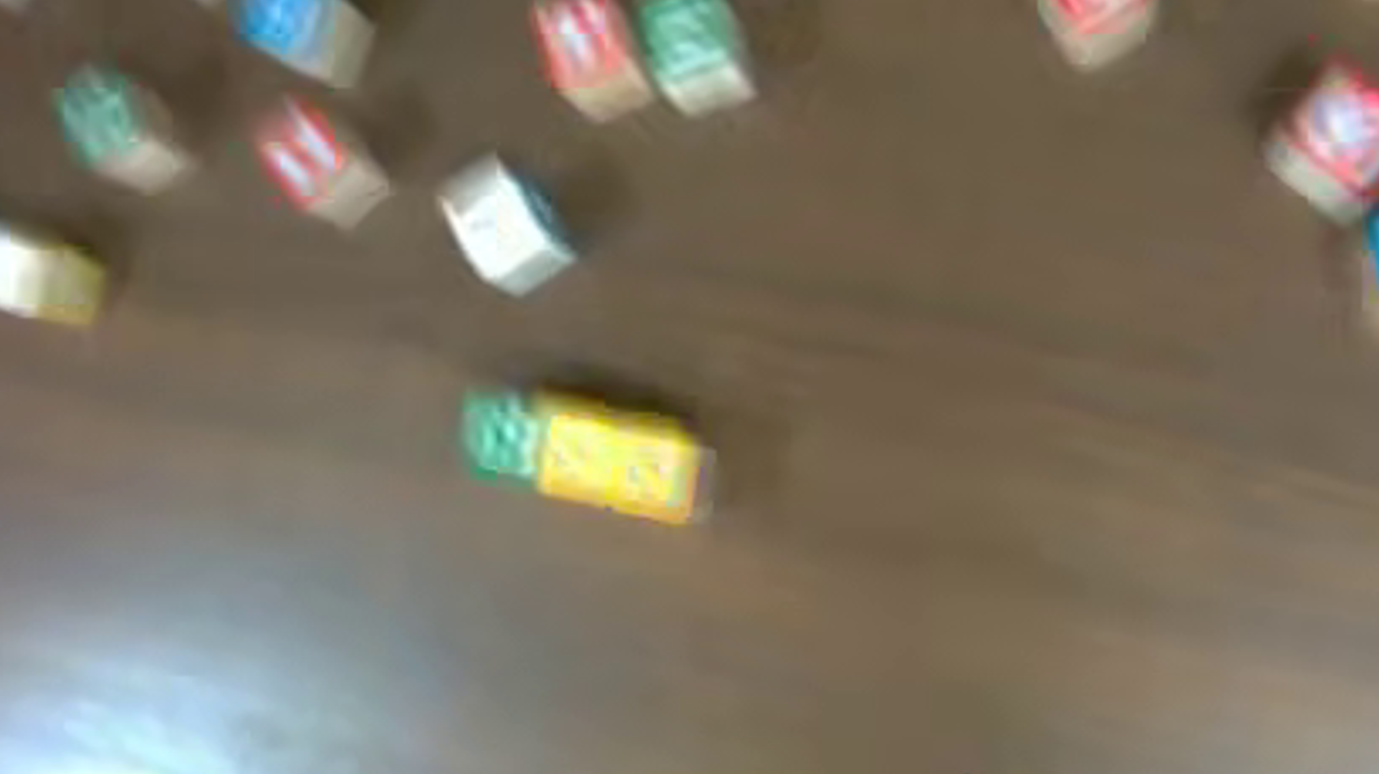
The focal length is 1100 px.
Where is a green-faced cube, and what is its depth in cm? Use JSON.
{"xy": [691, 25], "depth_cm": 40.8}
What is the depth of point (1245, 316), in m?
0.40
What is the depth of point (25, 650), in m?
0.51
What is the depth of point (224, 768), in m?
0.49
